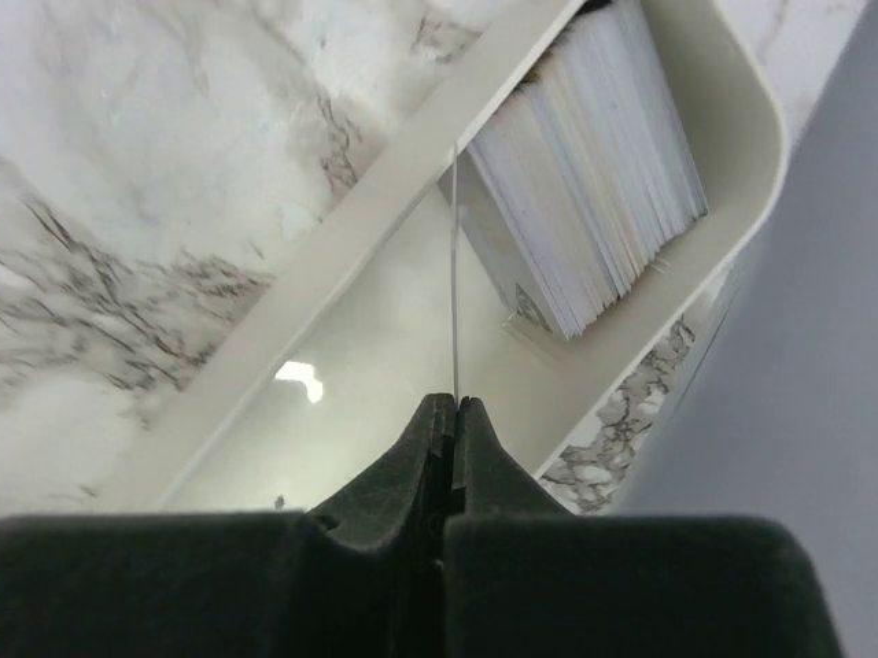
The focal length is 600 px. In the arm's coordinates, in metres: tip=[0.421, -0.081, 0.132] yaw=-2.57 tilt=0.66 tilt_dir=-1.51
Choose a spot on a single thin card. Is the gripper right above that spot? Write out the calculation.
Single thin card: pixel (454, 276)
Going straight down, the gripper lands at: (373, 304)
Error right in the picture ≈ 0.036 m
Error up in the picture ≈ 0.009 m
Picture right, in the arm's axes = (cos(yaw), sin(yaw)) = (cos(-2.57), sin(-2.57)) = (-0.841, -0.541)
Picture up, in the arm's axes = (-sin(yaw), cos(yaw)) = (0.541, -0.841)
Move = error right × picture right + error up × picture up = 0.036 × (-0.841, -0.541) + 0.009 × (0.541, -0.841) = (-0.025, -0.027) m
Goal = tip + move = (0.421, -0.081) + (-0.025, -0.027) = (0.396, -0.108) m
Length of the move = √((-0.025)² + (-0.027)²) = 0.037 m
Lined up (within 0.02 m)? 0.037 ≥ 0.02, so no
